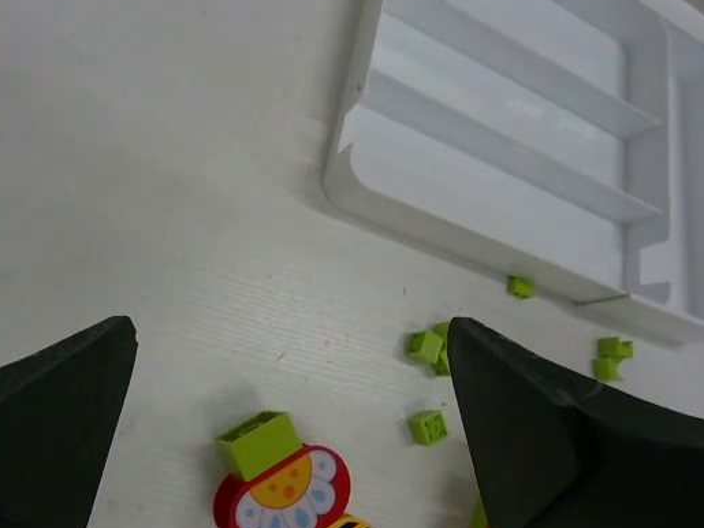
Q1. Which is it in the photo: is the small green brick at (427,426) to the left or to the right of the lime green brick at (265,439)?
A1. right

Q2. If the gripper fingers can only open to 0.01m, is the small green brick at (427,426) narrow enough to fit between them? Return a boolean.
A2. false

